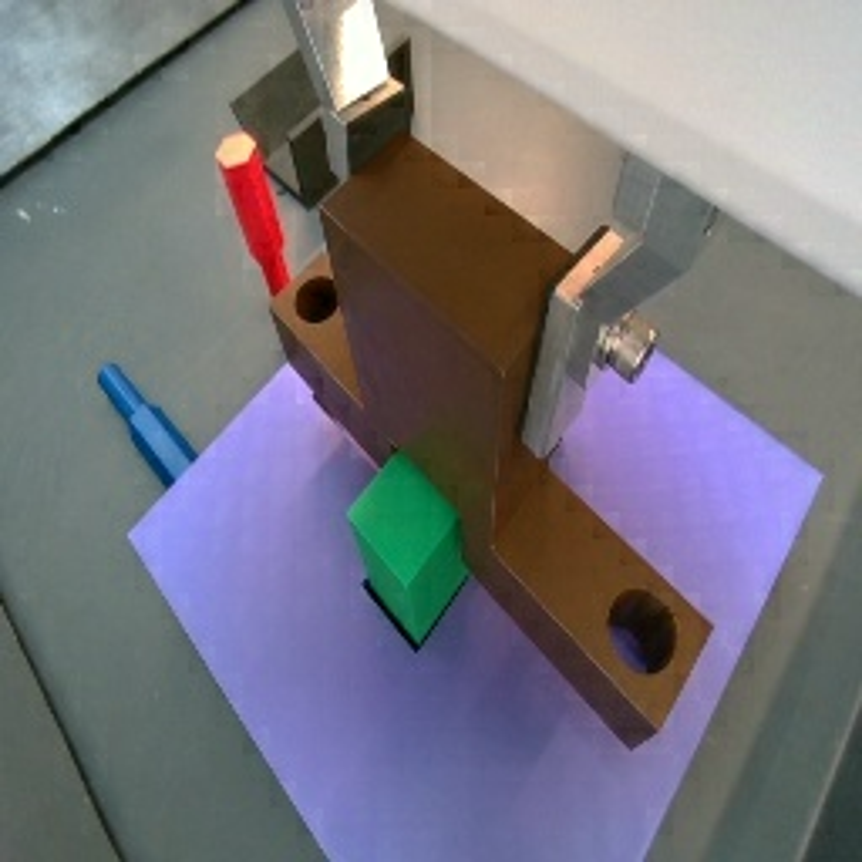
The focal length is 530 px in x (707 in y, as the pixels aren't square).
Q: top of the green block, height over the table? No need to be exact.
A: Its top is 109 mm up.
